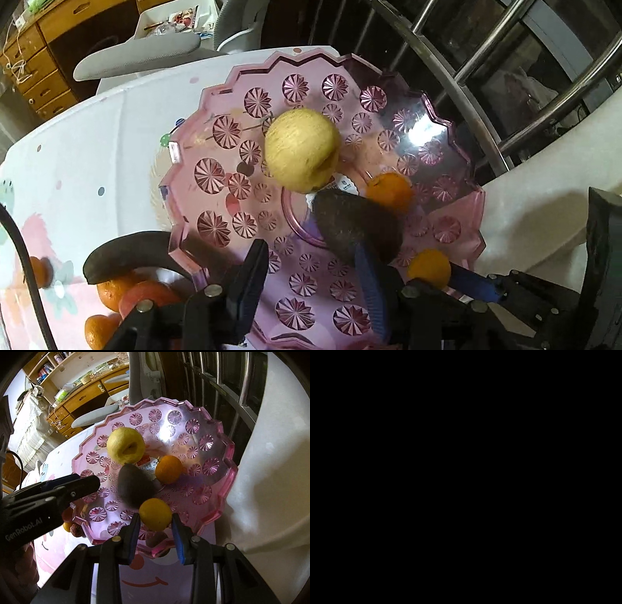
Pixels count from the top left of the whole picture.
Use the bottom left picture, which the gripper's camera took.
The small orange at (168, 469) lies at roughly 170mm from the camera.
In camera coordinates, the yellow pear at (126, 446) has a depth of 179mm.
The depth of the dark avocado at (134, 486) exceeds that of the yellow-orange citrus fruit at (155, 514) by 47mm.
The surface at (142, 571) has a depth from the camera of 162mm.
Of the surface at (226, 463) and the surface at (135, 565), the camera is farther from the surface at (135, 565).
